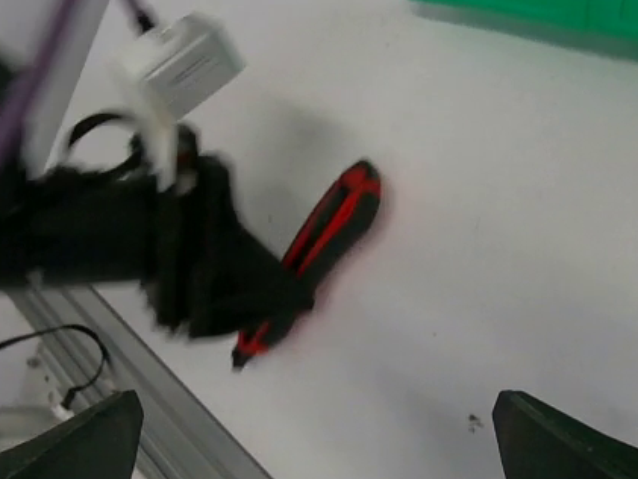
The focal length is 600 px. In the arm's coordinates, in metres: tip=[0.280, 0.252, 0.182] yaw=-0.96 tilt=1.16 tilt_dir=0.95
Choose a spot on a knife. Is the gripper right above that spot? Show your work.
Knife: pixel (329, 235)
Spot straight below the gripper: (553, 419)
Gap right in the image ≈ -0.112 m
Gap up in the image ≈ 0.112 m
Image right, in the arm's axes = (cos(yaw), sin(yaw)) = (cos(-0.96), sin(-0.96)) = (0.574, -0.819)
Image up, in the arm's axes = (-sin(yaw), cos(yaw)) = (0.819, 0.574)
Move = gap right · image right + gap up · image up = -0.112 · (0.574, -0.819) + 0.112 · (0.819, 0.574) = (0.027, 0.156) m
Goal = tip + move = (0.280, 0.252) + (0.027, 0.156) = (0.307, 0.408) m
Length of the move = √(0.027² + 0.156²) = 0.158 m
Lined up (within 0.02 m)? 0.158 ≥ 0.02, so no
